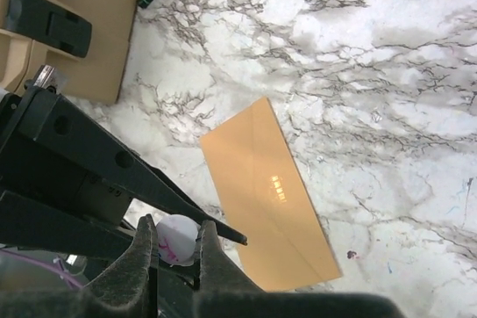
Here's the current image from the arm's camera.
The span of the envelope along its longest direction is 22 cm.
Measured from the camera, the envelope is 39 cm away.
